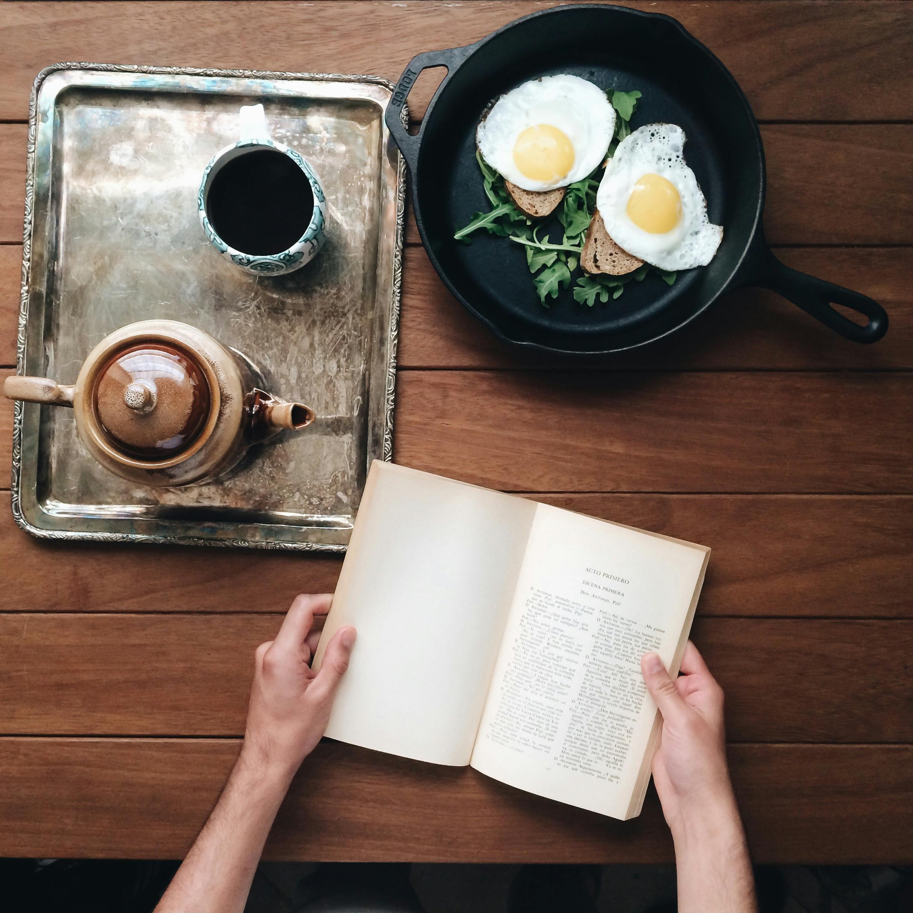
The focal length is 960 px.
* **range to the fried egg at pixel x=656, y=202:** 76 cm
* **lens-to-cast iron skillet at pixel x=664, y=100 distance:** 80 cm
* **distance camera to the blue patterned mug at pixel x=262, y=202:** 72 cm
